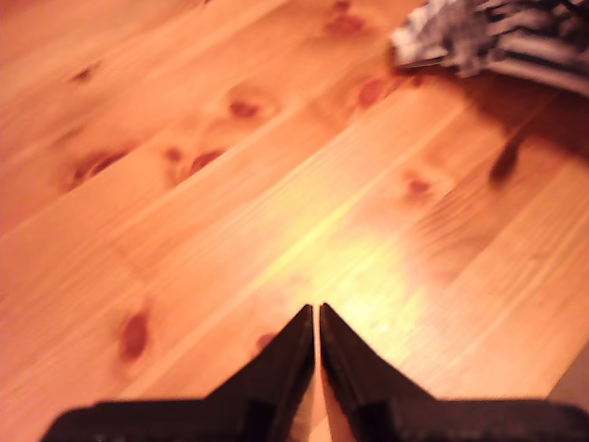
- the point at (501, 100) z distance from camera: 36.0 cm
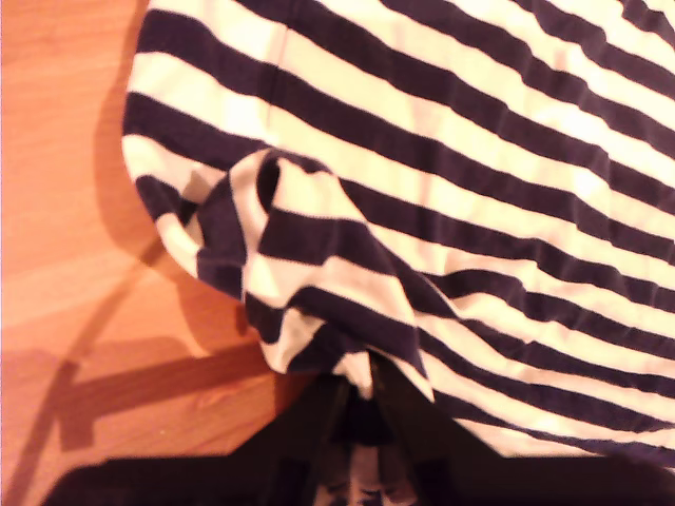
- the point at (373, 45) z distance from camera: 13.9 cm
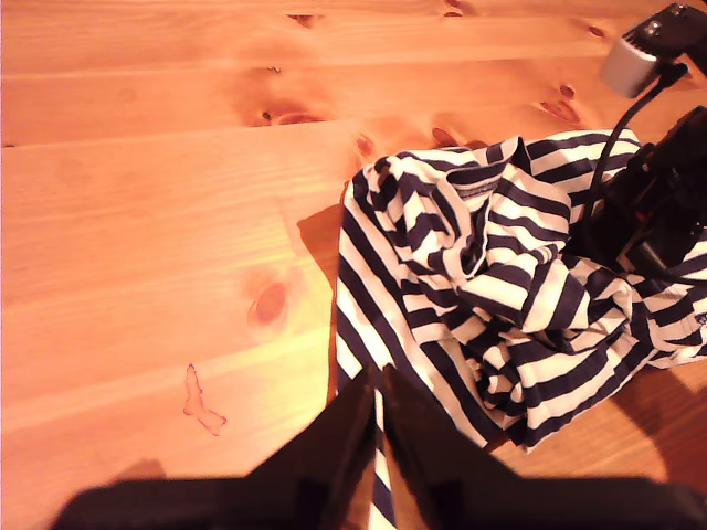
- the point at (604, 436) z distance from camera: 33.0 cm
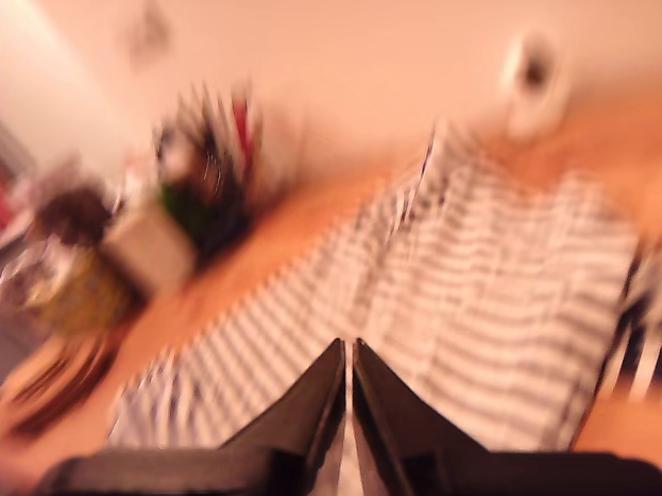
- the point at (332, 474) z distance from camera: 10.2 cm
